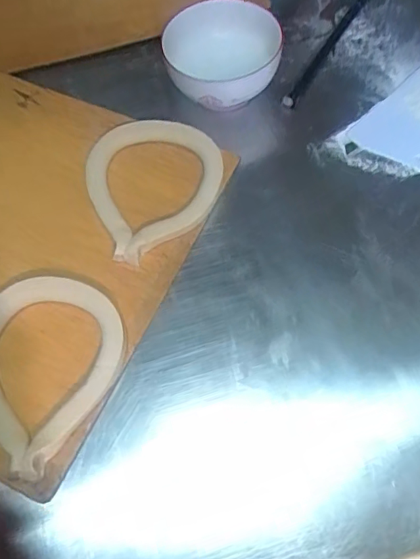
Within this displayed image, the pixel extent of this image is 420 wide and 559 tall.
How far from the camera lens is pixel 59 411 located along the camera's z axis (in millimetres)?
448

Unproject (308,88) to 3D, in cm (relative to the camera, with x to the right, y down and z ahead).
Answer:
(12.5, -24.1, 64.1)

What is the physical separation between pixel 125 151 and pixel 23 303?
8.37 inches

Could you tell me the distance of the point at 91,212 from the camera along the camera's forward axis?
559mm

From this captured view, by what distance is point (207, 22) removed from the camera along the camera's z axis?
24.10 inches

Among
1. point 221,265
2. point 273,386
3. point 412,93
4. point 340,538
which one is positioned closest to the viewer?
point 340,538

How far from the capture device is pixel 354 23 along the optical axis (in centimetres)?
69.8

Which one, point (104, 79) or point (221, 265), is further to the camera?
point (104, 79)

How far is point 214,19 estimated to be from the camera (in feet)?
2.013

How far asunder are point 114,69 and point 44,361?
1.355 feet

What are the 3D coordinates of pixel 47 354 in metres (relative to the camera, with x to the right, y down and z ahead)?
(-0.153, 0.071, 0.486)

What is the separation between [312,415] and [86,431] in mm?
200

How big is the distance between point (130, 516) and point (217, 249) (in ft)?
0.864

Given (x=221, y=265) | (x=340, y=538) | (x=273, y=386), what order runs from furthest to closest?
(x=221, y=265) → (x=273, y=386) → (x=340, y=538)

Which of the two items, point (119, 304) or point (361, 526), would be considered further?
point (119, 304)

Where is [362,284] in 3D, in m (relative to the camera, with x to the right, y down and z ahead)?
(0.152, 0.004, 0.513)

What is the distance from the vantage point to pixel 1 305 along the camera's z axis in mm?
496

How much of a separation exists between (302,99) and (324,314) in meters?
0.291

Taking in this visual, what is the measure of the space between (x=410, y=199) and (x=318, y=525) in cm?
34.0

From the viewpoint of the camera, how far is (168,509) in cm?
43.9

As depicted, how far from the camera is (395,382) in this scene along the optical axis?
0.470 metres

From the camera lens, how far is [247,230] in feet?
1.800

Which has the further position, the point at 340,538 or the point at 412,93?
the point at 412,93
